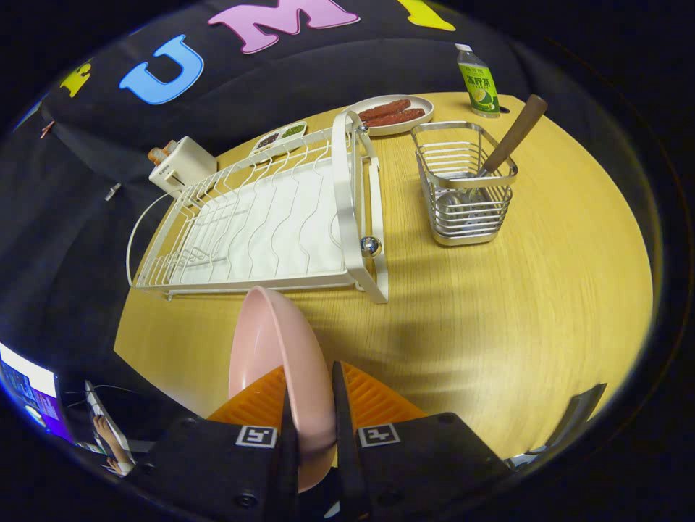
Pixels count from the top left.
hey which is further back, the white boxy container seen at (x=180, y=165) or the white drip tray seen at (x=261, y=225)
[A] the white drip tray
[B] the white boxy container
[B] the white boxy container
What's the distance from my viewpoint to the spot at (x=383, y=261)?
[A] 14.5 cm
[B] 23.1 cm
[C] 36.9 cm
[B] 23.1 cm
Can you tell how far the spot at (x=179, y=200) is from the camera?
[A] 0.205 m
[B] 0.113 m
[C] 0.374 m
[C] 0.374 m
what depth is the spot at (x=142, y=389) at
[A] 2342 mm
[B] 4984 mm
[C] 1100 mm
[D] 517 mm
[D] 517 mm
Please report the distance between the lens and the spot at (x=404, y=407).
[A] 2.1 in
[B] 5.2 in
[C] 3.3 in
[C] 3.3 in
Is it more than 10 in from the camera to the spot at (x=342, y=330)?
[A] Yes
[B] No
[B] No
